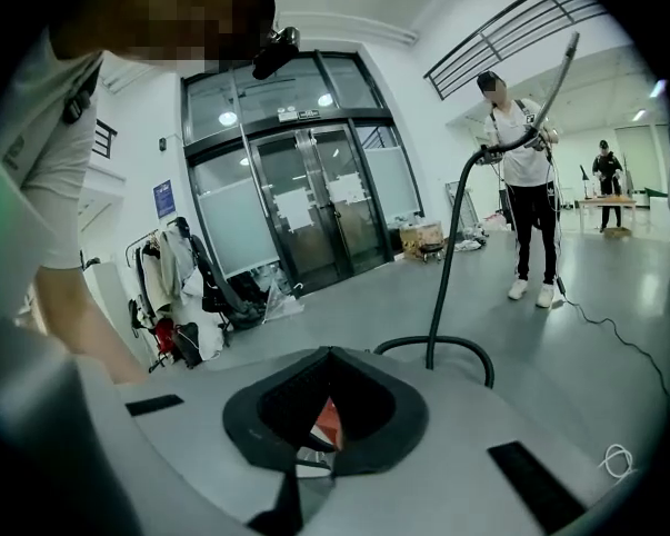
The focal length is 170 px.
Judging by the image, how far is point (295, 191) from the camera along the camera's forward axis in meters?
2.182

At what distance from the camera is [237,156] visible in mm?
1919

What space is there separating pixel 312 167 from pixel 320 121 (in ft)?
2.611

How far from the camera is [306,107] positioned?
2.043 meters

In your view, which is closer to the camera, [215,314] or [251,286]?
[215,314]

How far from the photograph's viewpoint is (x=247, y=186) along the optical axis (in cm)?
201.4

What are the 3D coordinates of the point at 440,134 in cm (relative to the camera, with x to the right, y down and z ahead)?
(205.8, -255.3, 240.6)

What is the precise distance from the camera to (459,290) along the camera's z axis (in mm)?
1324

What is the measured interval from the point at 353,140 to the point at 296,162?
3.303 ft

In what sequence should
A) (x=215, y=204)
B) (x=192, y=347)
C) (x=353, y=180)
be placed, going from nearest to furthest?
(x=192, y=347) < (x=215, y=204) < (x=353, y=180)

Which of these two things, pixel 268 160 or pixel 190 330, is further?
pixel 268 160

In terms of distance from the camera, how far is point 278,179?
2093 mm

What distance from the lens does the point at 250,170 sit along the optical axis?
6.431ft

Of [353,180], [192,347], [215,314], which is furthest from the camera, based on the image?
[353,180]

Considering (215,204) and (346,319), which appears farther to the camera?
(215,204)

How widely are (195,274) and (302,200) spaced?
1.640m

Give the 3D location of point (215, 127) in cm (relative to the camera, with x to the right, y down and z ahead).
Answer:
(-181.7, -213.9, 174.2)

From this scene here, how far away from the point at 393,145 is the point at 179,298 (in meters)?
3.924

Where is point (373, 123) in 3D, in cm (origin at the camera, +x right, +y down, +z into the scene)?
(70.7, -252.9, 237.8)

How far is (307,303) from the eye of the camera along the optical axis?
212.9 cm

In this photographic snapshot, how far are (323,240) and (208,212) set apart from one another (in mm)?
1705

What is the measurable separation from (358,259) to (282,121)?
2363 mm

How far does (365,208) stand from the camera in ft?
8.161
